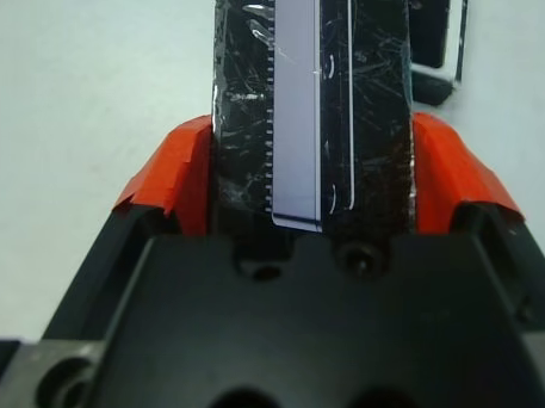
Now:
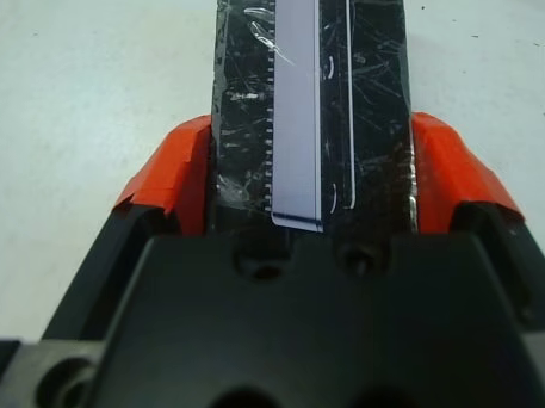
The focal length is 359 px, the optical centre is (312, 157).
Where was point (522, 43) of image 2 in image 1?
out of view
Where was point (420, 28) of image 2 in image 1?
[496, 9]
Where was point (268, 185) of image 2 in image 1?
moved
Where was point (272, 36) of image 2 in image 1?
moved
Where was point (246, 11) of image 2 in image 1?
moved
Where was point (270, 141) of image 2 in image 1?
moved
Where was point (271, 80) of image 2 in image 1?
moved
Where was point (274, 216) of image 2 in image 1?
moved
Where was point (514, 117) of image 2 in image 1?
out of view
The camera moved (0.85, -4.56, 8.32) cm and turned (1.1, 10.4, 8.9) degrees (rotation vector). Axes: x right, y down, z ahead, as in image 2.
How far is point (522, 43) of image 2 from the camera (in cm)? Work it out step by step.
Same point in image 1: out of view, so can't triangulate
Depth ≈ 18.9 cm
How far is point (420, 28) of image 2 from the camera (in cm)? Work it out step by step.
Same point in image 1: (496, 9)
Lens distortion: small
Without the rotation = (496, 9) rotated by (-1.1, -10.4, -8.9) degrees = (397, 6)
Disparity in x = 397 − 420 = -23 px
Pixels from centre = 397 − 312 = 85 px
Depth = (focal length × move right − pixels from centre × move ahead) ÷ disparity = (359 × 0.85 − 85 × 8.32) ÷ (-23) = (305.15 − 707.2) ÷ (-23) = -402.05 ÷ (-23) = 17.5 cm
